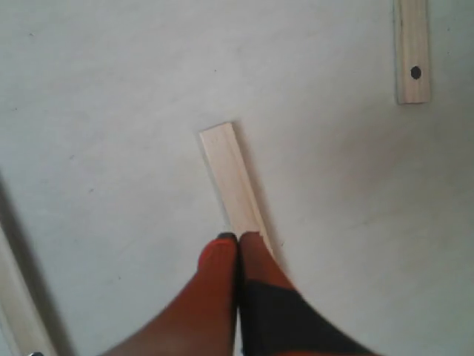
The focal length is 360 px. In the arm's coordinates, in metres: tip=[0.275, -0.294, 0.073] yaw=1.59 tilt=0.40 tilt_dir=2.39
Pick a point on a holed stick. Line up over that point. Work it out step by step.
Holed stick: pixel (412, 44)
Where the gripper would land: (198, 211)
Error right in the image ≈ 0.123 m
Error up in the image ≈ 0.092 m
Image right, in the arm's axes = (cos(yaw), sin(yaw)) = (cos(1.59), sin(1.59)) = (-0.019, 1.000)
Image up, in the arm's axes = (-sin(yaw), cos(yaw)) = (-1.000, -0.019)
Move = error right × image right + error up × image up = 0.123 × (-0.019, 1.000) + 0.092 × (-1.000, -0.019) = (-0.094, 0.121) m
Target = tip + move = (0.275, -0.294) + (-0.094, 0.121) = (0.181, -0.173) m
Distance to move = √((-0.094)² + 0.121²) = 0.153 m
Lined up before the move (within 0.02 m)? 0.153 ≥ 0.02, so no
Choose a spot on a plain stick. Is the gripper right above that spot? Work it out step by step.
Plain stick: pixel (231, 173)
Where the gripper would land: (198, 211)
Error right in the image ≈ 0.017 m
Error up in the image ≈ 0.020 m
Image right, in the arm's axes = (cos(yaw), sin(yaw)) = (cos(1.59), sin(1.59)) = (-0.019, 1.000)
Image up, in the arm's axes = (-sin(yaw), cos(yaw)) = (-1.000, -0.019)
Move = error right × image right + error up × image up = 0.017 × (-0.019, 1.000) + 0.020 × (-1.000, -0.019) = (-0.020, 0.017) m
Target = tip + move = (0.275, -0.294) + (-0.020, 0.017) = (0.255, -0.277) m
Distance to move = √((-0.020)² + 0.017²) = 0.026 m
Lined up (within 0.02 m)? 0.026 ≥ 0.02, so no
